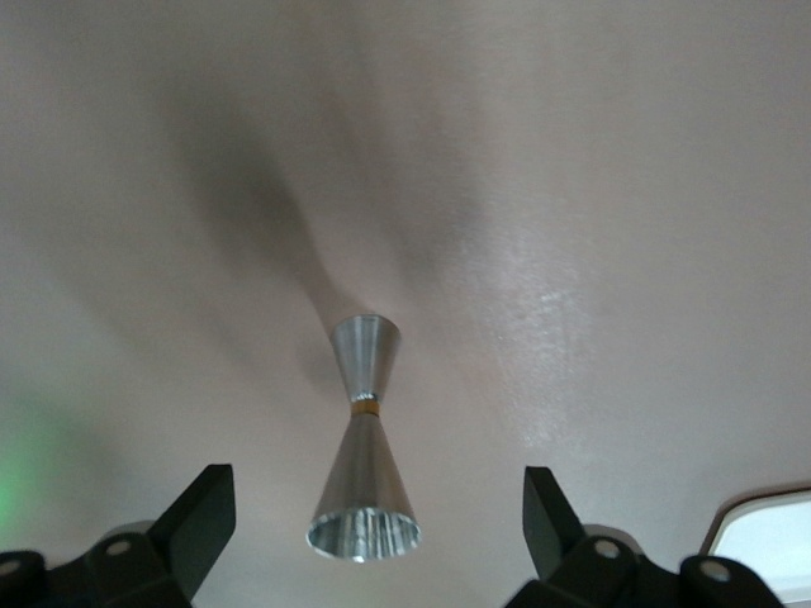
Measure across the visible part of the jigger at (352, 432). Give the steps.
Real span ~ 12.2 cm
Opposite edges: (341, 320), (366, 560)
Span in the image = sqrt((366 - 341)**2 + (560 - 320)**2) = 241 px
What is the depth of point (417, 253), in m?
0.249
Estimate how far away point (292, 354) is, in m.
0.291
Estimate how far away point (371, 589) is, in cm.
54.4
